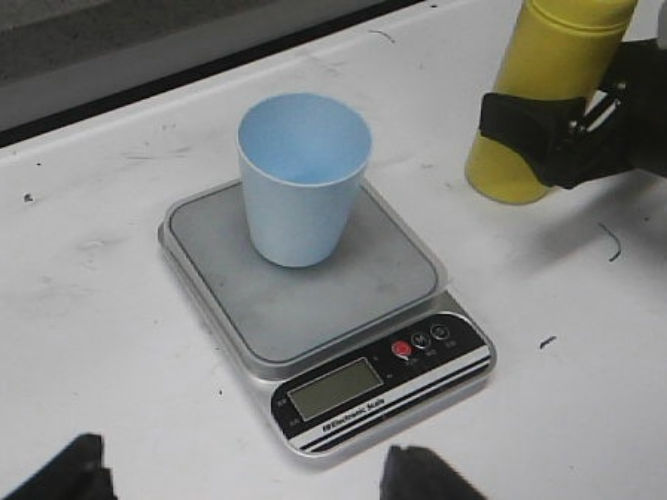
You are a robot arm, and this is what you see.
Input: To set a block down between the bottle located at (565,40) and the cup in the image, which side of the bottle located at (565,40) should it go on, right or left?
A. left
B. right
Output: A.
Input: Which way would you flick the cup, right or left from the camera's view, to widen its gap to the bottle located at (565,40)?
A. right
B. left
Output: B.
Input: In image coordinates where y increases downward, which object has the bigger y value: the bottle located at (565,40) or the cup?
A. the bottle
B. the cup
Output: B.
